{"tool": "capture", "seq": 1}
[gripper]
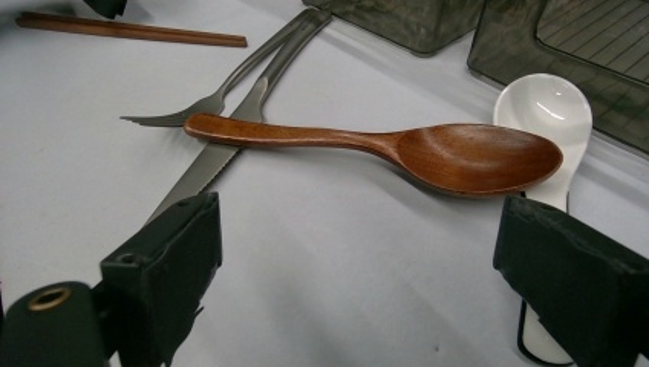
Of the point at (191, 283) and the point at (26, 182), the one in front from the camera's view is the point at (191, 283).
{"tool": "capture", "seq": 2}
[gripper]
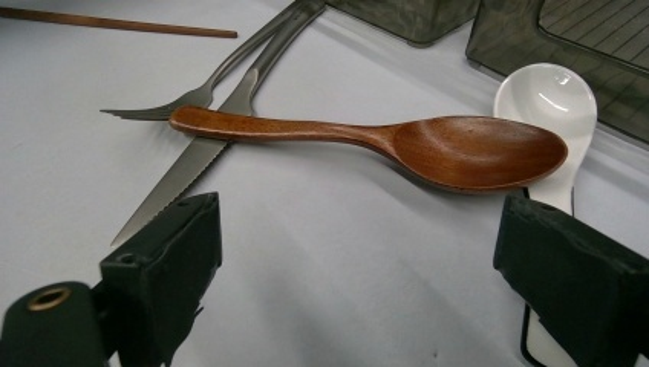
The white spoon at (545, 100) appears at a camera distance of 15.8 cm.
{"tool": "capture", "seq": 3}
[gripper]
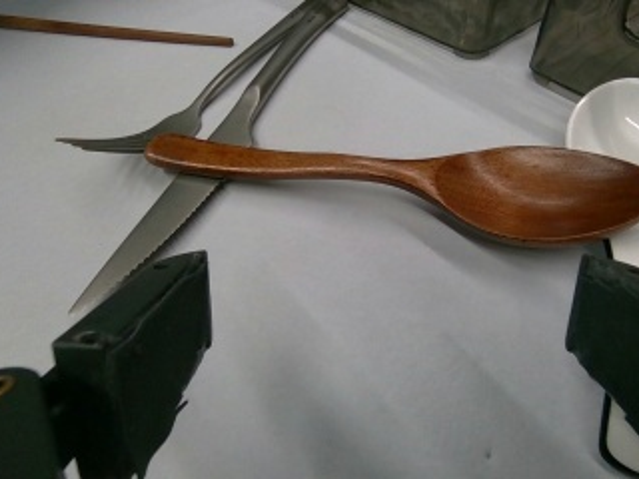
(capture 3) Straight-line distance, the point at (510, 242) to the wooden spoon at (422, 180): 3.5 cm.
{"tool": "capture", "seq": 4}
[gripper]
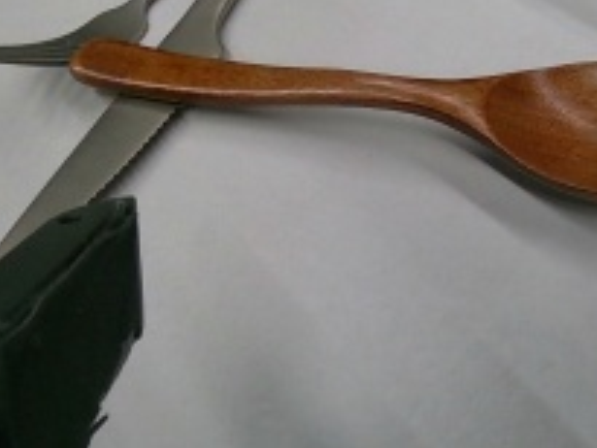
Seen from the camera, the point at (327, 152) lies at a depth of 16.7 cm.
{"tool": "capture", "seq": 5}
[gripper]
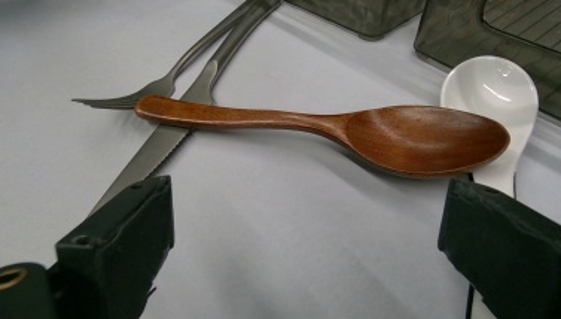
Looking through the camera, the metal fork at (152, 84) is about 21.5 cm away.
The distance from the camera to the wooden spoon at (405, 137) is 14.6 cm.
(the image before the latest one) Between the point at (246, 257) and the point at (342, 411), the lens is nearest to the point at (342, 411).
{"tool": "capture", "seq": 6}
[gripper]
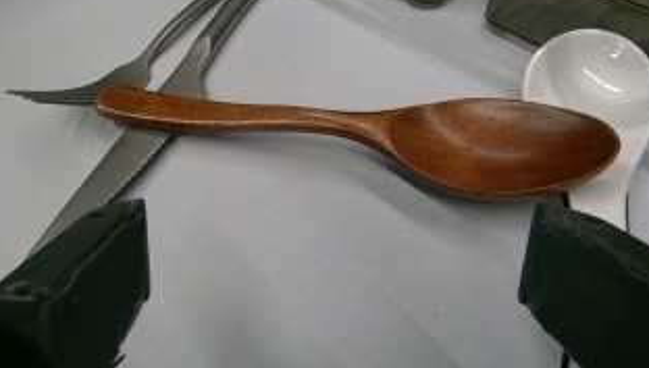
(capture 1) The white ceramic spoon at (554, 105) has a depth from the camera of 16.4 cm.
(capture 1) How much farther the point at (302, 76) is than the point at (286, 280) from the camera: 9.2 cm.
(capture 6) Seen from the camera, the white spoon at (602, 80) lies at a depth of 17.0 cm.
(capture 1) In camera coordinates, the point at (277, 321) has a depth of 12.5 cm.
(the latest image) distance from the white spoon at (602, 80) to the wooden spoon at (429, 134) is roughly 7.0 cm
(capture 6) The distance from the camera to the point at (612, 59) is 16.9 cm.
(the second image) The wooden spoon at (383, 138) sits 14.8 cm from the camera.
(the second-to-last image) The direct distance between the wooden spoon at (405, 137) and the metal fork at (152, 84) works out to 16.2 cm.
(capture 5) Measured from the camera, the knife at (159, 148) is 16.9 cm away.
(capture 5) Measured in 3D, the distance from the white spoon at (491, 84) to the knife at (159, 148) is 17.4 cm.
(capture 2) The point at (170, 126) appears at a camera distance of 19.3 cm.
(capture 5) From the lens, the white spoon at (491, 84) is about 16.6 cm away.
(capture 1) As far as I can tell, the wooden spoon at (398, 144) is 15.5 cm from the camera.
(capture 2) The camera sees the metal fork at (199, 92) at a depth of 20.9 cm.
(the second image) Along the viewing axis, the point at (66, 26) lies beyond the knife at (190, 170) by 13.1 cm.
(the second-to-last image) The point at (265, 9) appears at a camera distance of 26.4 cm.
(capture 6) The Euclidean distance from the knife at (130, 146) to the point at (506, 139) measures 13.3 cm.
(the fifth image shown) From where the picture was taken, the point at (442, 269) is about 12.3 cm away.
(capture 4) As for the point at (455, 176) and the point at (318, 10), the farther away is the point at (318, 10).
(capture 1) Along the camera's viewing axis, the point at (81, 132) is 21.2 cm out.
